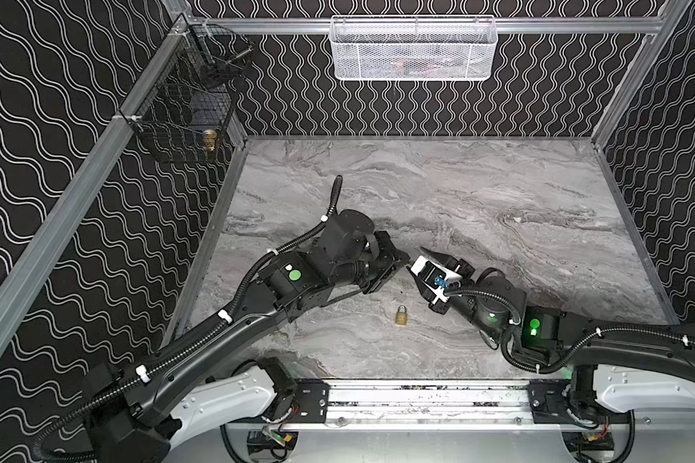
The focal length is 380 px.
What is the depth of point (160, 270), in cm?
86.6
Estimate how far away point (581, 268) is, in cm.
94.5
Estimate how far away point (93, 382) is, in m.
0.40
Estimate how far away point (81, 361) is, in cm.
64.3
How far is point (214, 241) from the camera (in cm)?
101.2
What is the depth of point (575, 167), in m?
1.16
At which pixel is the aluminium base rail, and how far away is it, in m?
(380, 406), 0.768 m
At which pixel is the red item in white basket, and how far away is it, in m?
(401, 63), 0.971 m
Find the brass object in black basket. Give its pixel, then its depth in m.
(209, 134), 0.823 m
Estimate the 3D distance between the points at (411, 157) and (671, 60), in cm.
72.0
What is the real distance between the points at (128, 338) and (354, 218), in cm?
58.6
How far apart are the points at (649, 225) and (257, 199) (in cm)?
109.0
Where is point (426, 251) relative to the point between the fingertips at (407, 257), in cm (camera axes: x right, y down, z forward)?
3.5, -1.8, -2.6
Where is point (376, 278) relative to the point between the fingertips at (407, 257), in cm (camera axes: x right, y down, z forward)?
-5.5, 1.7, -8.5
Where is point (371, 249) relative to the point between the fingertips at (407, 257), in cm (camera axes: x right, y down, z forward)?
-6.3, -3.1, -8.3
